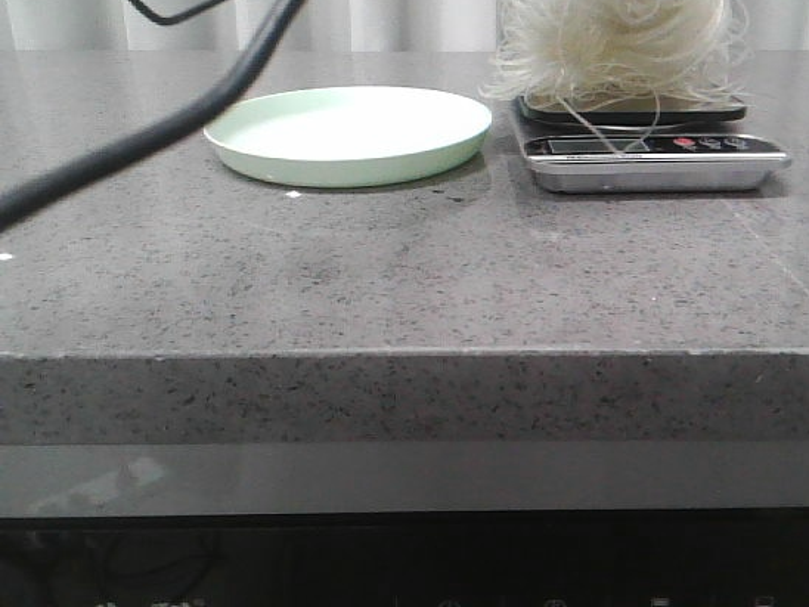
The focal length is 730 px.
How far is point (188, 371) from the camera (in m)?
0.261
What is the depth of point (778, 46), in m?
0.900
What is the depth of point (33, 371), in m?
0.260
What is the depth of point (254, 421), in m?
0.269
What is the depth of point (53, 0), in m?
0.843
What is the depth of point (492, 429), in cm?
27.2
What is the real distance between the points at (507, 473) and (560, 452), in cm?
2.4
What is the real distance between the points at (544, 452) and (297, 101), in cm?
35.0
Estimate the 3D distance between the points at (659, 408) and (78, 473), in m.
0.235
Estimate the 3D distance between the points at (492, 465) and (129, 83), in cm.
85.5
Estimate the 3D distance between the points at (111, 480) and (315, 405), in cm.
10.5
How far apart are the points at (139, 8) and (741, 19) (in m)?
0.719
